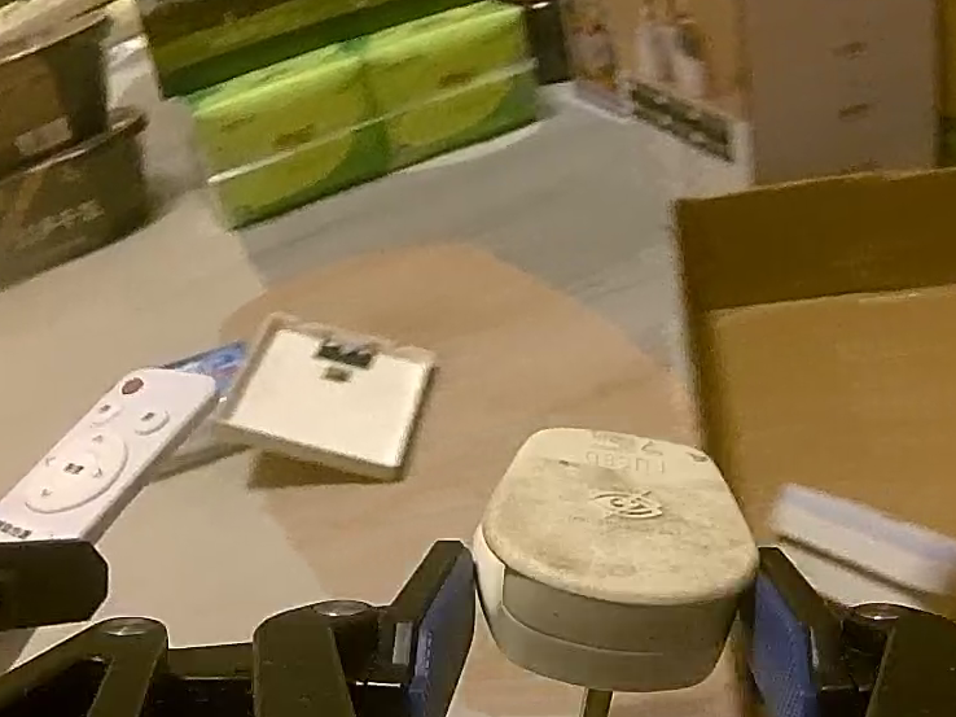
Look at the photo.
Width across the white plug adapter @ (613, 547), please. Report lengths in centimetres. 4.1cm
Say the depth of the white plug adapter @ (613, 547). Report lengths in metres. 0.129m
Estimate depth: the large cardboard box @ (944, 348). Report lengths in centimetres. 43.5cm
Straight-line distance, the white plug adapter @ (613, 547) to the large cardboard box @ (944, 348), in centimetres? 34.4cm
